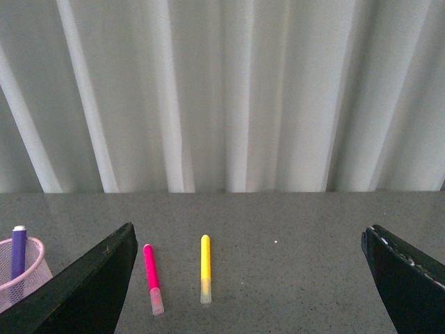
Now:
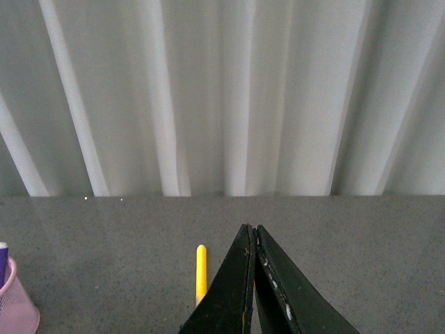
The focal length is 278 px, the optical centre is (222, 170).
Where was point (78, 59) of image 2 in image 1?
[93, 65]
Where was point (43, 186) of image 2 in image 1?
[57, 183]
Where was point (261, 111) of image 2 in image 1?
[260, 112]
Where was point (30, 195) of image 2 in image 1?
[45, 191]
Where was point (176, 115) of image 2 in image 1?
[182, 115]
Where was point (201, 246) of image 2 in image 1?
[205, 236]
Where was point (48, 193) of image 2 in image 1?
[61, 190]
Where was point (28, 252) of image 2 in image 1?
[45, 241]
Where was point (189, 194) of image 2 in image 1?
[193, 190]
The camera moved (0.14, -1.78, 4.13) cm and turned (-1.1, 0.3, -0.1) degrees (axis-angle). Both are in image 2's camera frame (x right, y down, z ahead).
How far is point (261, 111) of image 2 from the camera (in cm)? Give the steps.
In image 1: (260, 112)
Lens distortion: small
Corrected for the turn = (260, 112) rotated by (1.1, -0.3, 0.1) degrees = (259, 107)
Disparity in y = 107 - 111 = -4 px, too small to triangulate
Depth by eye ≈ 53.7 cm
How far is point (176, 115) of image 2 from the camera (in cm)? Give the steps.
In image 1: (182, 115)
Lens distortion: small
Corrected for the turn = (182, 115) rotated by (1.1, -0.3, 0.1) degrees = (180, 109)
Disparity in y = 109 - 115 = -6 px, too small to triangulate
Depth by eye ≈ 51.5 cm
